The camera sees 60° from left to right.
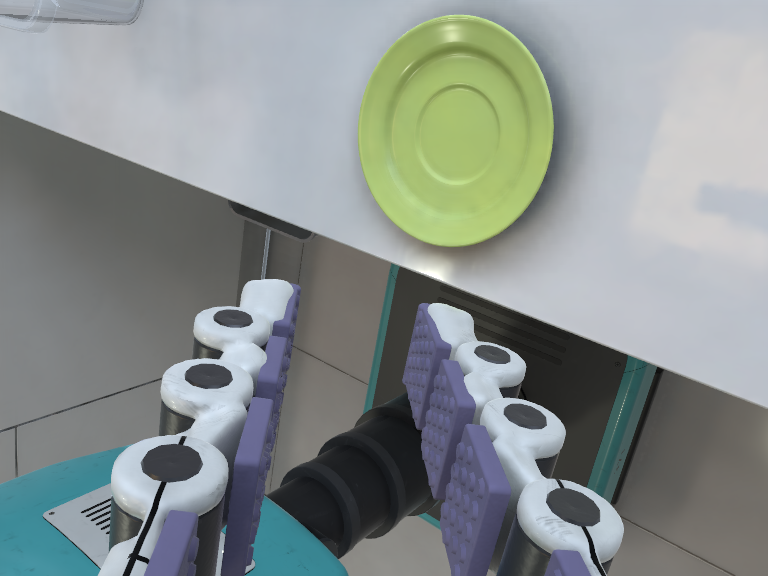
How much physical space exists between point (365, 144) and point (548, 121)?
4.79 inches

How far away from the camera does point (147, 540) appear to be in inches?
3.02

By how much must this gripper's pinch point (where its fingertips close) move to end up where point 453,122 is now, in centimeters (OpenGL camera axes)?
(4.7, 11.6, -24.4)

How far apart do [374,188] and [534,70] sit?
0.403ft

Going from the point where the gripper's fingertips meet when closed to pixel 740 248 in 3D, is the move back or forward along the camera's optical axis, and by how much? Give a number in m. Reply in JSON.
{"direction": "forward", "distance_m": 0.170}

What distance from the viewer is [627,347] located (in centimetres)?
35.9

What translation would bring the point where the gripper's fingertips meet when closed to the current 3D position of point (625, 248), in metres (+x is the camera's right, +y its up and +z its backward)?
(0.134, 0.039, -0.202)

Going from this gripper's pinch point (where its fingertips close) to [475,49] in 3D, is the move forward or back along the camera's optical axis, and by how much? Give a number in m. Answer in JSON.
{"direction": "forward", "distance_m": 0.220}

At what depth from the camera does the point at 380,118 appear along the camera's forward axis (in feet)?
1.353

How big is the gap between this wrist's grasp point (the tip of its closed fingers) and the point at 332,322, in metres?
1.502

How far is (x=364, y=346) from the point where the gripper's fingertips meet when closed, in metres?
1.453

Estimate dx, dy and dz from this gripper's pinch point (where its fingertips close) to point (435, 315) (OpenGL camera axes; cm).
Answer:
(1.8, 1.2, -0.8)

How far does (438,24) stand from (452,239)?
4.77 inches

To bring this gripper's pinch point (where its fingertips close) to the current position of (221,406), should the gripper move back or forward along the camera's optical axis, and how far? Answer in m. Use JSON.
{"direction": "back", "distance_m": 0.043}

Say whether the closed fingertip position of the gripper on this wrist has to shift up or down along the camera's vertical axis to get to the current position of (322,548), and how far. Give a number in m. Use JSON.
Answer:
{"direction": "down", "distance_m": 0.229}

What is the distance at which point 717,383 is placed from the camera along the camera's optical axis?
33.5 centimetres

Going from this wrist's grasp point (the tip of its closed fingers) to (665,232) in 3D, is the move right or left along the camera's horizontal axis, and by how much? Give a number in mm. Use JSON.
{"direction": "right", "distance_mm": 149}

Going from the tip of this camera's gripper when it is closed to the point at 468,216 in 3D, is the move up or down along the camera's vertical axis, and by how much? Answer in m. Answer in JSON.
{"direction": "up", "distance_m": 0.060}

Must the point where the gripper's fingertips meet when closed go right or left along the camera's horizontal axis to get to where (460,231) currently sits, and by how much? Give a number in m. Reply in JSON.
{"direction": "right", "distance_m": 0.051}

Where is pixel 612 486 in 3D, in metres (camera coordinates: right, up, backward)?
(0.375, -0.326, -1.093)
